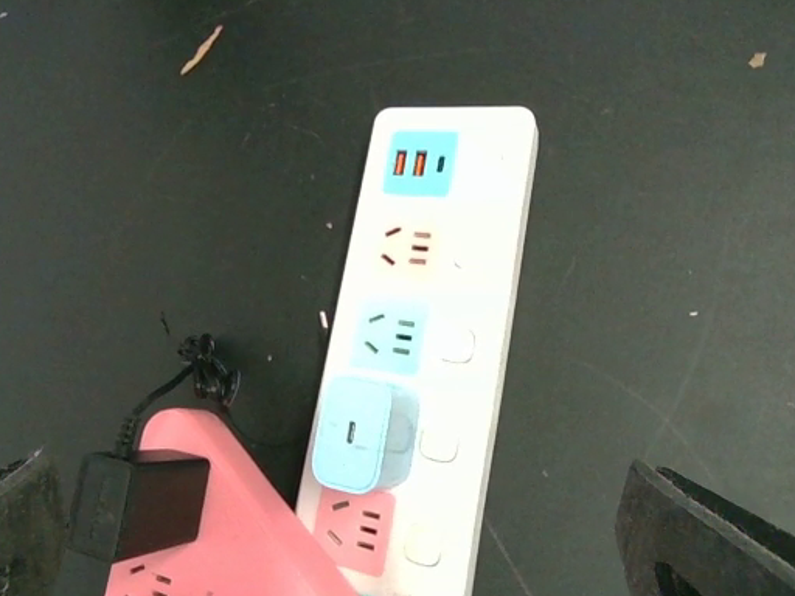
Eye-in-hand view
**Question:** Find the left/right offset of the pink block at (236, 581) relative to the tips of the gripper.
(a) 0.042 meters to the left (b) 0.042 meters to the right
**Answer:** a

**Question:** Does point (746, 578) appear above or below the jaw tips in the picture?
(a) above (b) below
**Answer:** b

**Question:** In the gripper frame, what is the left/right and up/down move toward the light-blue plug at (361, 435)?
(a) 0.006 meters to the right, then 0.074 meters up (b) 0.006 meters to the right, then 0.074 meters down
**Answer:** b

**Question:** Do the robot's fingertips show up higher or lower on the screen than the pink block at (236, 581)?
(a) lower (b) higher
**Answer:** b

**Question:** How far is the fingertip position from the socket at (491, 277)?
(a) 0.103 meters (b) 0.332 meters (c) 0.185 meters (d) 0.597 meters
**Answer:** c

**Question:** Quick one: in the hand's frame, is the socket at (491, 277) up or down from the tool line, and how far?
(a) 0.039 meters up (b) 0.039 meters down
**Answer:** b

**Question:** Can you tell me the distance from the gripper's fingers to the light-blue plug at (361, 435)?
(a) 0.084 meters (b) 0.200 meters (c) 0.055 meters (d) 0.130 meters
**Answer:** d

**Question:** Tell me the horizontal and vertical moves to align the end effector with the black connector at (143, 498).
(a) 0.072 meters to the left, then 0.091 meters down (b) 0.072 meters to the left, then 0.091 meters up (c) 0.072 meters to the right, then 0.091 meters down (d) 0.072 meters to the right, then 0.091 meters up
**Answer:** a

